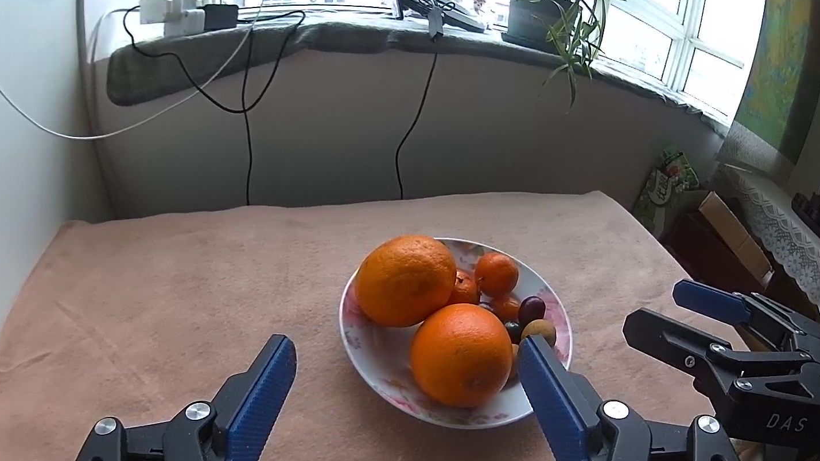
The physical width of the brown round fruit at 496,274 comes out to 1.4 inches.
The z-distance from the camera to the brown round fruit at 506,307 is 10.6 inches.
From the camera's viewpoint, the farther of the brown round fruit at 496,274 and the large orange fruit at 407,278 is the brown round fruit.
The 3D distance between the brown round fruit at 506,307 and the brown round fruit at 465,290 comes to 1.5 inches.
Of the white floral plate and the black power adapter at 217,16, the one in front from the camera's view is the white floral plate.
